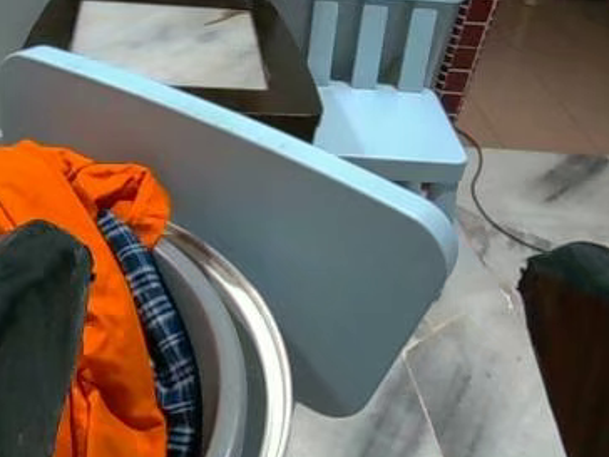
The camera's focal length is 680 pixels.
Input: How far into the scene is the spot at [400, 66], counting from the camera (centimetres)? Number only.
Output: 131.0
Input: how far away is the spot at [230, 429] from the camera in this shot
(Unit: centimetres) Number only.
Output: 34.4
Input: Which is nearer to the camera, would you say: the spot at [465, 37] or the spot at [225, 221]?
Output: spot at [225, 221]
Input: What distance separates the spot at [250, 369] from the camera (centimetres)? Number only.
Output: 39.9
